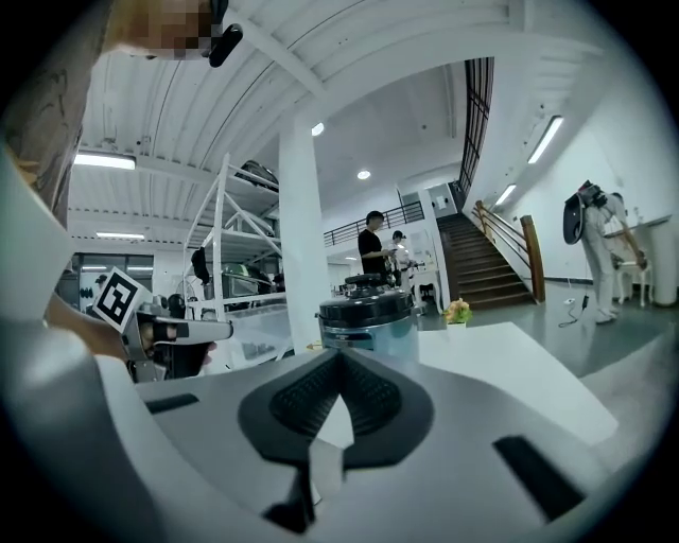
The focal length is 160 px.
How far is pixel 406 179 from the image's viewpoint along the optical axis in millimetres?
6652

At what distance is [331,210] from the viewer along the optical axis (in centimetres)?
804.1

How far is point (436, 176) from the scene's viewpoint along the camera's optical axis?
5.87m

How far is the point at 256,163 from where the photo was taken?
1069 millimetres

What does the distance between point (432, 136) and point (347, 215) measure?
500.9 cm

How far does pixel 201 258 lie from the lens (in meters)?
0.88

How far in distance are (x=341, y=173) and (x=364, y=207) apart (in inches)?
75.20

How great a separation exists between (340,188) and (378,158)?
2.21 m

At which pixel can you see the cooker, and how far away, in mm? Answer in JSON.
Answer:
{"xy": [367, 317], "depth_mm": 298}

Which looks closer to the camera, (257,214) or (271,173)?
(271,173)

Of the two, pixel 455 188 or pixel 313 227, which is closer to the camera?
pixel 313 227

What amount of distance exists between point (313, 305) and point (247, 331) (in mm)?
473

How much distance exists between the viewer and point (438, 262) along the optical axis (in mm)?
2282

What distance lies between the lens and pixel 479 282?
2.32 meters

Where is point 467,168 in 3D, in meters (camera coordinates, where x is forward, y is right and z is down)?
(3.352, 3.617, -2.831)

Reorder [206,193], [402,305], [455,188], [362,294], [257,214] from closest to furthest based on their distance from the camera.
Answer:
[402,305] → [362,294] → [257,214] → [206,193] → [455,188]

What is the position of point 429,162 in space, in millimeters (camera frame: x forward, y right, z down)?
(5288, 3639, -4274)

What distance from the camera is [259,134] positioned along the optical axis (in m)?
1.48
